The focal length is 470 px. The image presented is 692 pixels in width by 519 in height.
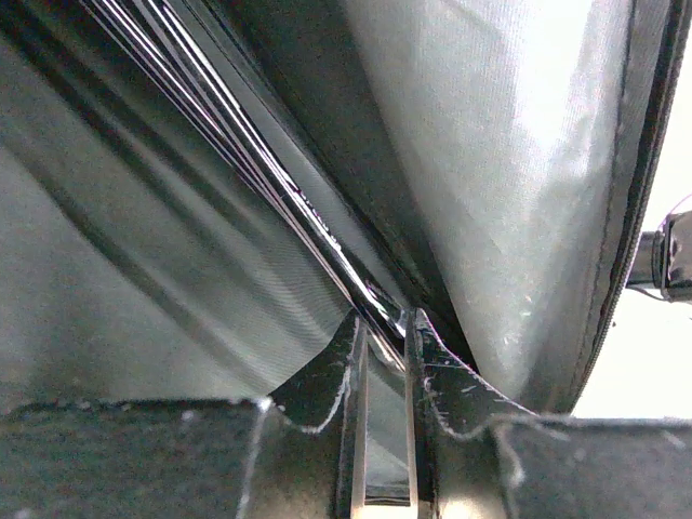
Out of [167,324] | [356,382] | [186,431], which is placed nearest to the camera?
[186,431]

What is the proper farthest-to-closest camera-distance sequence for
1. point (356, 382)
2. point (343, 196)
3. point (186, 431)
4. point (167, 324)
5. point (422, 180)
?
point (167, 324) → point (343, 196) → point (422, 180) → point (356, 382) → point (186, 431)

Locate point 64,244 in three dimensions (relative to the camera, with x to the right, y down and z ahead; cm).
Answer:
(-8.6, -0.4, 15.1)

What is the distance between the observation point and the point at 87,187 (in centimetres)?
15.2

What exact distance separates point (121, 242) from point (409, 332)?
0.10 meters

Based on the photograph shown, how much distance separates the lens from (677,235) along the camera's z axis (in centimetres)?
40.0

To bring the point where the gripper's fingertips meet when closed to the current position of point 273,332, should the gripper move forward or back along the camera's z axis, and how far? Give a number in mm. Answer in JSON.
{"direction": "forward", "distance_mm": 27}

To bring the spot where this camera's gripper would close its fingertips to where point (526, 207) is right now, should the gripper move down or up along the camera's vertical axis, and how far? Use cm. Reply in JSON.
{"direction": "up", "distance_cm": 3.3}

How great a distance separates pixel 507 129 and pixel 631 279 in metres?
0.42

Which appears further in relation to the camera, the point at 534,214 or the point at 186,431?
the point at 534,214

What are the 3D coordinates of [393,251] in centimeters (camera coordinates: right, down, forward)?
(1.6, -0.3, 15.2)

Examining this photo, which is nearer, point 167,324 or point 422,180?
point 422,180

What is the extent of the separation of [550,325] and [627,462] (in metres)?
0.12

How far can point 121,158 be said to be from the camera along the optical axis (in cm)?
15.3

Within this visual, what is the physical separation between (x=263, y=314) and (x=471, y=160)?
0.318ft

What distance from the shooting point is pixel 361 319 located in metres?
0.13

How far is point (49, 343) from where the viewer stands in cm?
14.9

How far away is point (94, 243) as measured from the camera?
6.10 inches

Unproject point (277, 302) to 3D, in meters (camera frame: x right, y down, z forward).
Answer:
(-0.025, 0.016, 0.173)

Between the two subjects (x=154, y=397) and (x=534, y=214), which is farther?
(x=154, y=397)

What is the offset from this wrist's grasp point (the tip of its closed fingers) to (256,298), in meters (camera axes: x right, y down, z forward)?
(-0.045, -0.005, 0.023)

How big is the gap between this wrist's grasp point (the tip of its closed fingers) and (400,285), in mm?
14

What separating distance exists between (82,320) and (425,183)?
0.379ft

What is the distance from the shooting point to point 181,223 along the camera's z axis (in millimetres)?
161

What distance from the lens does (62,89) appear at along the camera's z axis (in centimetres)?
14.4

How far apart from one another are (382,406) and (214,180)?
0.375 ft

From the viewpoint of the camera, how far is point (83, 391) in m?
0.15
